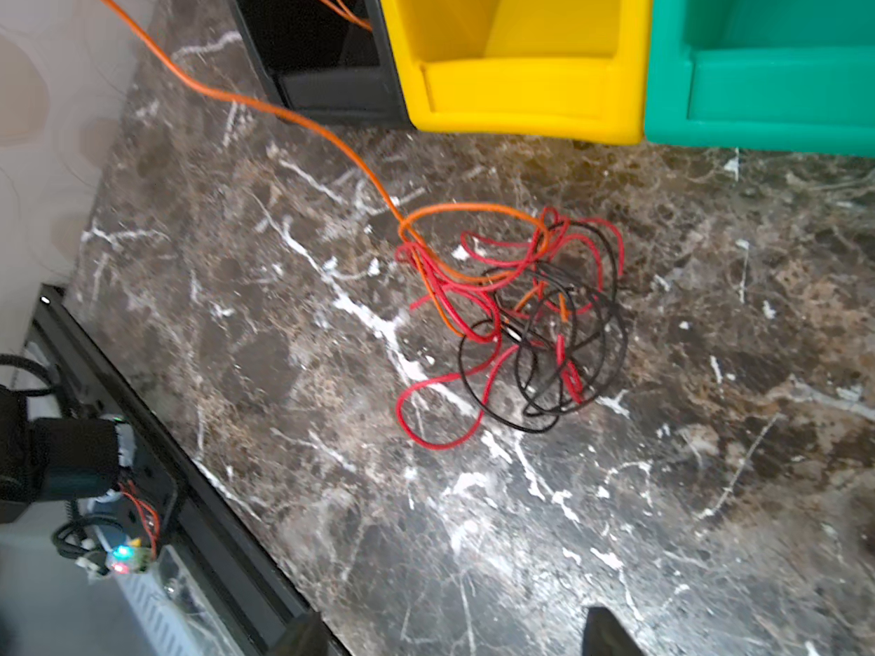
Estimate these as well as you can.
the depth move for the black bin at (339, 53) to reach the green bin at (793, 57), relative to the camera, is closer
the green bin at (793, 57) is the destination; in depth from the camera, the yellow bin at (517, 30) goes closer
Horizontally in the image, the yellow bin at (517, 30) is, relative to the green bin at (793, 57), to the left.
